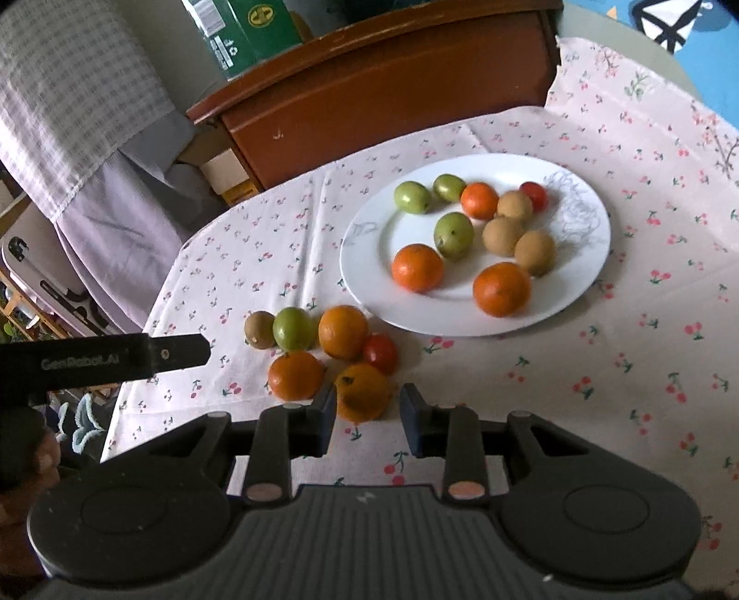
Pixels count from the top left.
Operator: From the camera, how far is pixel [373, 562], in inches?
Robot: ~1.6in.
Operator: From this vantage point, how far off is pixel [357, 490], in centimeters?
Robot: ~5.7cm.
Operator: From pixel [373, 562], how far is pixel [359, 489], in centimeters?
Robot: ~1.7cm.
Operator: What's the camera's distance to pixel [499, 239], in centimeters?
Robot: ~20.3cm.
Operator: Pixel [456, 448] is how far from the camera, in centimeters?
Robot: ~7.3cm.
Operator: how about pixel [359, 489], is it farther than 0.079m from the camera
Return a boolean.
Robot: False
